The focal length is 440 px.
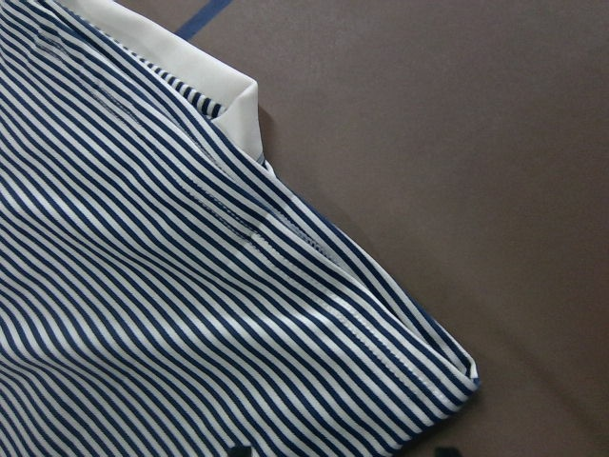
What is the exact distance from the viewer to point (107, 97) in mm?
248

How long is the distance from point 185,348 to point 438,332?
12.4cm

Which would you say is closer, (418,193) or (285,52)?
(418,193)

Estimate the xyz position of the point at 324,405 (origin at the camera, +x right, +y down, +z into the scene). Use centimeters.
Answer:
(0.9, 8.3, 20.6)

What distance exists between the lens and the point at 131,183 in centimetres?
23.9

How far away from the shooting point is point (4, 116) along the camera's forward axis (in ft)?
0.866

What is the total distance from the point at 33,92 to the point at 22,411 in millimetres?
182

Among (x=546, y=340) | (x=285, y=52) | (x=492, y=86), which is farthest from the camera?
(x=285, y=52)

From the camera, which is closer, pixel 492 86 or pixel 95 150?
pixel 492 86

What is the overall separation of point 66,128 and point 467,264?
9.08 inches

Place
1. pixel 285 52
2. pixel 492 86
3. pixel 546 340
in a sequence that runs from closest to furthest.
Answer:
pixel 546 340 < pixel 492 86 < pixel 285 52

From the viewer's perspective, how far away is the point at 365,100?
0.762ft

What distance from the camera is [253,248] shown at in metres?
0.224

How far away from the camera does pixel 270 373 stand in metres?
0.214

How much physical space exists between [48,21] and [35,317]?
0.559ft

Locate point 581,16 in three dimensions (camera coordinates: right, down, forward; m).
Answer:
(0.137, -0.105, 0.218)

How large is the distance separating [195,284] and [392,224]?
10.7 centimetres

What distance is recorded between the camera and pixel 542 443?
0.195 metres

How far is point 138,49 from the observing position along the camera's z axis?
0.256m

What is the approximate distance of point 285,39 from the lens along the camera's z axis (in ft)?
0.805

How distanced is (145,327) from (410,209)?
14.9 cm

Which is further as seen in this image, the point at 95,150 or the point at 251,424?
the point at 95,150

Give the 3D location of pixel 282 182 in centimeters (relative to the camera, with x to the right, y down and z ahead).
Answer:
(-1.2, -2.3, 22.6)
